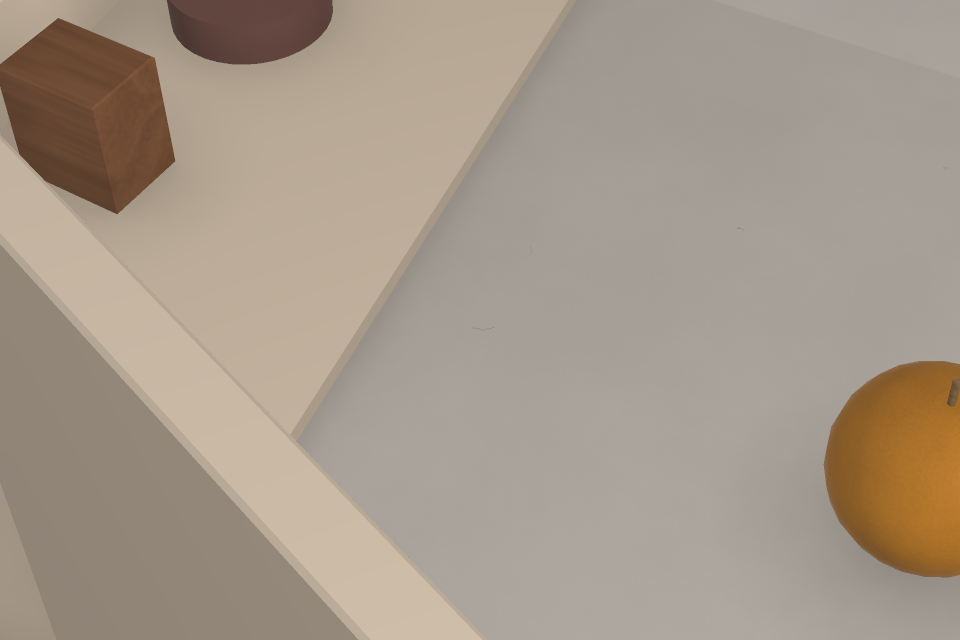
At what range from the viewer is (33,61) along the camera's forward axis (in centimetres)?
63.4

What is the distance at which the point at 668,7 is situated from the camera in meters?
0.740

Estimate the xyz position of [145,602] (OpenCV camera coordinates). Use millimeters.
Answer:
(-67, 57, 359)

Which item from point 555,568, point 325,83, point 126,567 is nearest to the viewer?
point 126,567

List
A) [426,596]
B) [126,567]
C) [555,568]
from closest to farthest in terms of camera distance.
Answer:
[426,596]
[126,567]
[555,568]

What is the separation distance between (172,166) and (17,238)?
366mm

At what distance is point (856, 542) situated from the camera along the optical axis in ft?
1.818

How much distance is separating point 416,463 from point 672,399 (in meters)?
0.088

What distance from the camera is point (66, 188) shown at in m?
0.660

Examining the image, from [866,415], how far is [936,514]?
0.035 meters

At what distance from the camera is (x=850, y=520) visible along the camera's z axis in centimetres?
52.6

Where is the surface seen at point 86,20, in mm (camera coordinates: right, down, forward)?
(-159, -121, 722)

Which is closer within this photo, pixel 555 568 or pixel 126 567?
pixel 126 567

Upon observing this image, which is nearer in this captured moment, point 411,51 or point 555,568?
point 555,568

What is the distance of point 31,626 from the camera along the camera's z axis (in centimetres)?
50.1

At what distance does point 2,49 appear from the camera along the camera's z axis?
0.674m

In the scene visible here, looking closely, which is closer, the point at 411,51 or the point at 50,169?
the point at 50,169

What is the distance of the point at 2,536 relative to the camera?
46.9cm

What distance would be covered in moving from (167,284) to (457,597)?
164mm

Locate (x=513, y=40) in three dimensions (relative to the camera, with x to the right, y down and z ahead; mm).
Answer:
(13, -112, 717)

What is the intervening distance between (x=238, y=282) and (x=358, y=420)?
0.241 feet

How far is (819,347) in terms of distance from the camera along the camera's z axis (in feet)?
2.000
